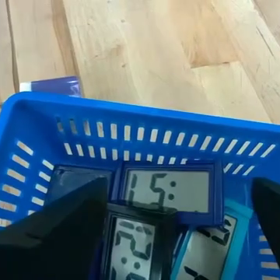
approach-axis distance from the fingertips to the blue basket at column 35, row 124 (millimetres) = 23
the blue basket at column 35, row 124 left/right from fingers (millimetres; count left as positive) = +71
